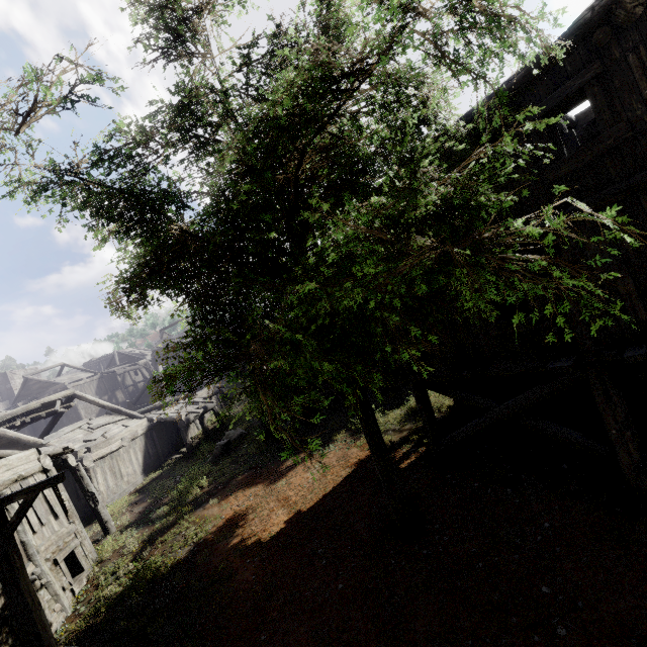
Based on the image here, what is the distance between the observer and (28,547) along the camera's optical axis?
948 centimetres

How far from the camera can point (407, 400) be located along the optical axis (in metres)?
15.7

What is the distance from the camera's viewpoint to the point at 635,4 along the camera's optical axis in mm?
4961

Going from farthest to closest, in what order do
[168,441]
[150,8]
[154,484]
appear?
[168,441], [154,484], [150,8]

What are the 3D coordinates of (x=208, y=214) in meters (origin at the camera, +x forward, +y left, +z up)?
(5.47, 1.94, 1.84)

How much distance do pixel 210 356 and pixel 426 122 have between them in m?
6.92

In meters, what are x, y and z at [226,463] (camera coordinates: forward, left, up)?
(17.28, 5.16, -7.48)

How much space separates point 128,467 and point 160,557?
30.9 ft

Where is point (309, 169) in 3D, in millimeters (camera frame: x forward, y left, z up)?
(5430, 229, 2588)

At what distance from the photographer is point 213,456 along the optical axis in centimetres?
1833

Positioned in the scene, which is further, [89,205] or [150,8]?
[89,205]

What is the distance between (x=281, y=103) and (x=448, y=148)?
4.28 meters

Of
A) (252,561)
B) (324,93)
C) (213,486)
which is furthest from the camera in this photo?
(213,486)

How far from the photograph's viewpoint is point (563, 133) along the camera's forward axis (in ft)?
30.8

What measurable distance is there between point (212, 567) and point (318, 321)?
33.4 ft

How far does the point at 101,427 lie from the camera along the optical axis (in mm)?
19062

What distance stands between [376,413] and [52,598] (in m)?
12.5

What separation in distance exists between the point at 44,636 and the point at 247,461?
33.6 feet

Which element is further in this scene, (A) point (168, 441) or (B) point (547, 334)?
(A) point (168, 441)

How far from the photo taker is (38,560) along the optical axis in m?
9.58

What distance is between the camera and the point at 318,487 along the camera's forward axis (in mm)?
11719

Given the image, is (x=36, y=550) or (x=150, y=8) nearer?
(x=150, y=8)

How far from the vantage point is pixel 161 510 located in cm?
1445
